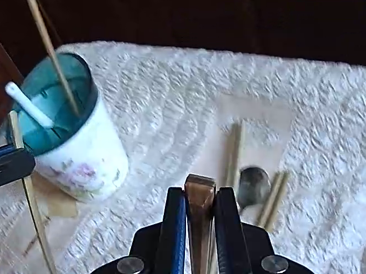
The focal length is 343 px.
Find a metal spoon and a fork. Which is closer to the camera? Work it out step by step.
Metal spoon: at (252, 185), depth: about 33.1 cm
Fork: at (200, 234), depth: about 11.4 cm
Depths: 11.4 < 33.1
Closer to the camera: fork
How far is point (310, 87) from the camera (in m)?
0.356
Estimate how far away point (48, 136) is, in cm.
38.7
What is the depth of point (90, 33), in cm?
109.0
